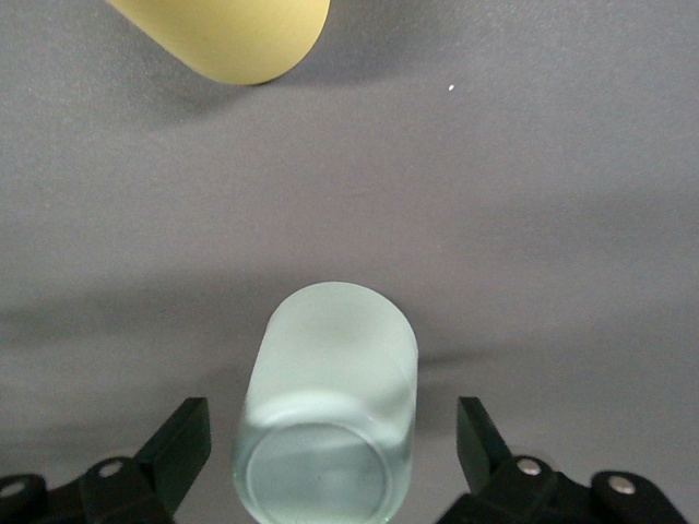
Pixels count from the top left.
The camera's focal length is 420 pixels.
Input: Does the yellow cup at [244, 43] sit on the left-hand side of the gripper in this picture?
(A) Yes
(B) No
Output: A
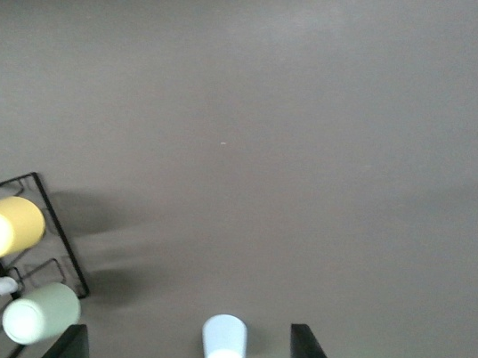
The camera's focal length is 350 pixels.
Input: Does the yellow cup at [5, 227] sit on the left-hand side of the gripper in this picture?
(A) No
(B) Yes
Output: B
